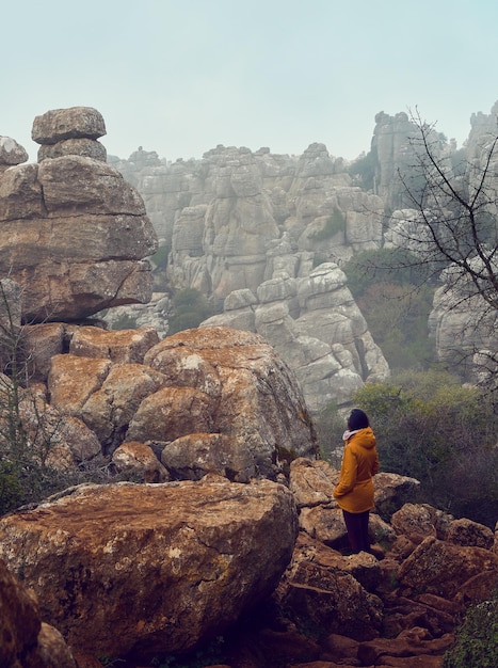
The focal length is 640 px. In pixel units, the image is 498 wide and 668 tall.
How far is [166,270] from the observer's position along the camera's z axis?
70.1 meters

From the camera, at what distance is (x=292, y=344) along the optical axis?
49781mm

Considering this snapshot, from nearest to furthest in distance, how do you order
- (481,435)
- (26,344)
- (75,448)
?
(75,448), (26,344), (481,435)

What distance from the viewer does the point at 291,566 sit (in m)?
7.37

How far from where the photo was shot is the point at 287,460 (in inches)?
444

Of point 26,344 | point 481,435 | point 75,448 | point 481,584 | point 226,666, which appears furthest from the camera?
point 481,435

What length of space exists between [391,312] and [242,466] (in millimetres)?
45114

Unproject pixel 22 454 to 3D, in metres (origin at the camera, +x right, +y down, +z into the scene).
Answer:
(-3.43, 1.82, 9.77)

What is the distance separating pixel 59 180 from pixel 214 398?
25.0 ft

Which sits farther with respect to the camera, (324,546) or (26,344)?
(26,344)

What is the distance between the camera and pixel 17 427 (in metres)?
10.0

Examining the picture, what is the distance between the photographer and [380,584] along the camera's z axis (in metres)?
7.64

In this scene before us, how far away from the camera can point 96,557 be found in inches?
212

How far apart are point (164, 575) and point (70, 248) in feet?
38.7

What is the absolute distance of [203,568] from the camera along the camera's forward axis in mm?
5586

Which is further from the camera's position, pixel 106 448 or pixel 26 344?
pixel 26 344

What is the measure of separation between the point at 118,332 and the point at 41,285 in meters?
2.64

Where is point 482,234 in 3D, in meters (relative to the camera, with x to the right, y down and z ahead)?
(12.79, -5.46, 35.28)

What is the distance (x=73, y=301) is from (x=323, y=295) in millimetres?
41185

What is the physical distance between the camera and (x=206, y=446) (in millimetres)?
10586

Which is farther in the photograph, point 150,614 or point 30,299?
point 30,299

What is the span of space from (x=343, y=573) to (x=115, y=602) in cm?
275

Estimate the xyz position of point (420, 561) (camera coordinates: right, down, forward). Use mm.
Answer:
(2042, 2708, 7660)
